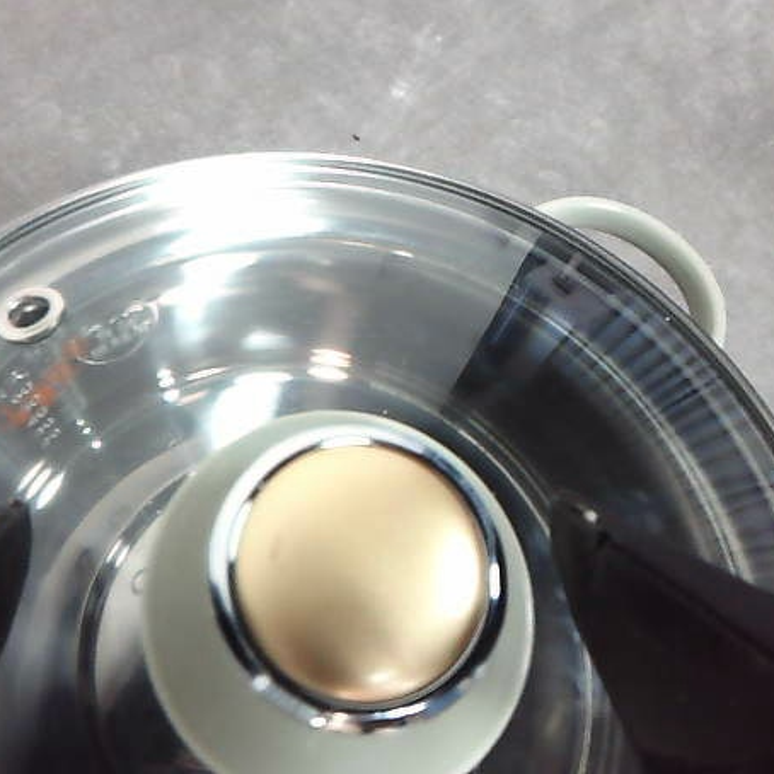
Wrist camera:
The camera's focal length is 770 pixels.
in-plane offset from the gripper axis to the knob at [360, 573]: 11 mm to the right, 0 mm down.
range to the knob at [360, 573]: 120 mm.
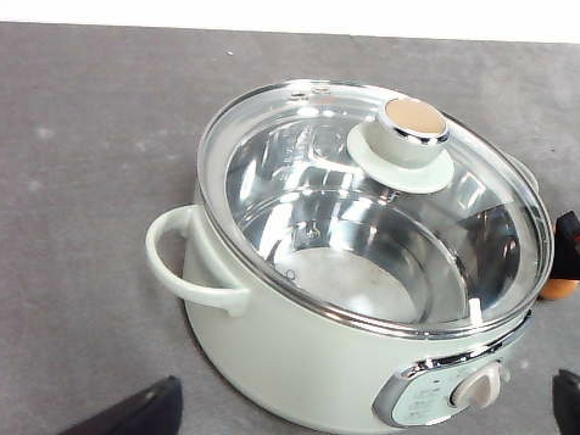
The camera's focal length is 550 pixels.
range to the potato: 533 mm.
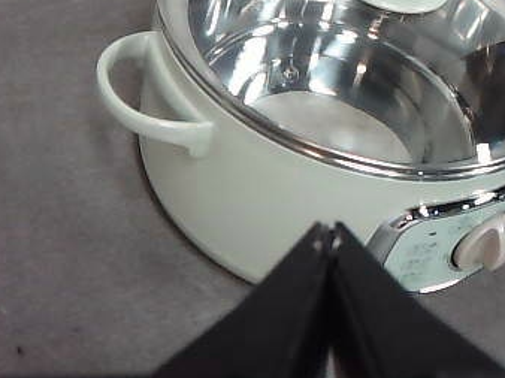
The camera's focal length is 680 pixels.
range to the pot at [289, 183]: 313 mm.
